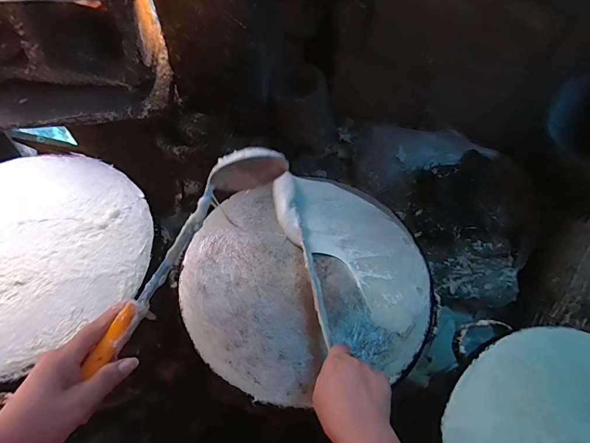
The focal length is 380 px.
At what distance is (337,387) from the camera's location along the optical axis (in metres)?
0.40

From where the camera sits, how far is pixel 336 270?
576 millimetres

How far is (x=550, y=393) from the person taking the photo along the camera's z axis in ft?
1.61

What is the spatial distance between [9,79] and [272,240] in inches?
23.82

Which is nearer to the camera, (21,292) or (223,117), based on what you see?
(21,292)

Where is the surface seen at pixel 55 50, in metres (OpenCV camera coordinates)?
(-0.451, -0.322, 0.721)

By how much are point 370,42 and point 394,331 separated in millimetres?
697

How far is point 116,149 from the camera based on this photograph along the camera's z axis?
87.3 cm

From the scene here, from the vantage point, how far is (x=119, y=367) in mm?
359

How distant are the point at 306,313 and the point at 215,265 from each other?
155 mm

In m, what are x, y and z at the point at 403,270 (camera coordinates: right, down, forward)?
(0.166, 0.075, 0.587)

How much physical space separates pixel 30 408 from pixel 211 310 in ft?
0.82

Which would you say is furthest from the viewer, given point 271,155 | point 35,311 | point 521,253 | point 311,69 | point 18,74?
point 311,69

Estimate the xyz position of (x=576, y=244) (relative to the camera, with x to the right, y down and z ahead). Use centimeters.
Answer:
(57.5, 4.7, 78.0)

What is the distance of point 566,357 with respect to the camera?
0.51 metres

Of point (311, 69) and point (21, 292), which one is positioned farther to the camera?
point (311, 69)

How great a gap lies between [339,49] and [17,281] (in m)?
0.84

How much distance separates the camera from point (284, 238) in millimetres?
600

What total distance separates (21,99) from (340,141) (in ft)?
2.39

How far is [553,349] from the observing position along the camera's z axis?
1.691ft

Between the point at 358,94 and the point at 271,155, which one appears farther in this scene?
the point at 358,94

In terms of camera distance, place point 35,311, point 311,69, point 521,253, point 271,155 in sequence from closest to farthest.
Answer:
point 271,155, point 35,311, point 521,253, point 311,69

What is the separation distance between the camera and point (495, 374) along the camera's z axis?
1.659ft
